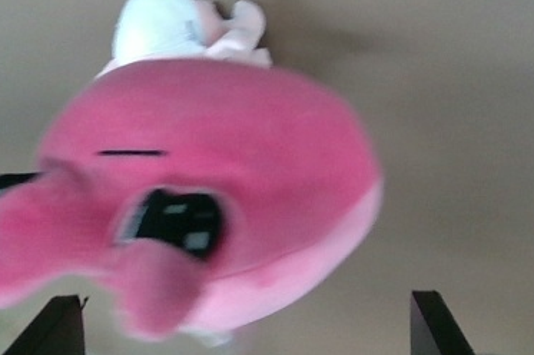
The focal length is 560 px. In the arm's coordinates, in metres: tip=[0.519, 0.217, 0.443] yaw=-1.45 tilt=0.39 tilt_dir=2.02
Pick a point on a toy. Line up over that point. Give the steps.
Toy: pixel (199, 186)
Going straight down, the gripper lands at: (312, 213)
Error right in the image ≈ -0.040 m
Error up in the image ≈ 0.014 m
Image right, in the arm's axes = (cos(yaw), sin(yaw)) = (cos(-1.45), sin(-1.45)) = (0.121, -0.993)
Image up, in the arm's axes = (-sin(yaw), cos(yaw)) = (0.993, 0.121)
Move = error right * image right + error up * image up = -0.040 * (0.121, -0.993) + 0.014 * (0.993, 0.121) = (0.009, 0.041) m
New position = tip + move = (0.519, 0.217) + (0.009, 0.041) = (0.528, 0.258) m
Distance to move = sqrt(0.009^2 + 0.041^2) = 0.042 m
Lined up before moving (within 0.02 m)? 0.042 >= 0.02, so no
